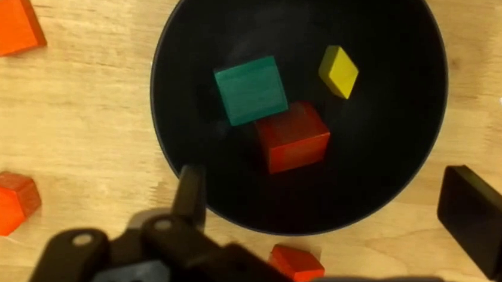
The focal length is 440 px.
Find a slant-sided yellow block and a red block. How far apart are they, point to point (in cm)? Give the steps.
Slant-sided yellow block: at (338, 71), depth ≈ 28.6 cm
Red block: at (293, 131), depth ≈ 29.0 cm
Gap in the image plane ≈ 4.9 cm
Depth gap = 29.0 - 28.6 = 0.4 cm
Straight-line distance = √(gap in the image plane² + depth gap²) = √(4.9² + 0.4²) = 4.9 cm
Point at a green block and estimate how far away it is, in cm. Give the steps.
Pixel: (250, 86)
Edge pixels: (222, 100), (281, 82)
Apparent size = √((281 - 222)² + (100 - 82)²) = 62 px
Actual size ≈ 3.9 cm
Distance from the camera = focal length × actual size / apparent size = 440 × 3.9 / 62 = 27.7 cm
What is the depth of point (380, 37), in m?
0.286
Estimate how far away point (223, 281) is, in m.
0.086
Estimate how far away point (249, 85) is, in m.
0.276
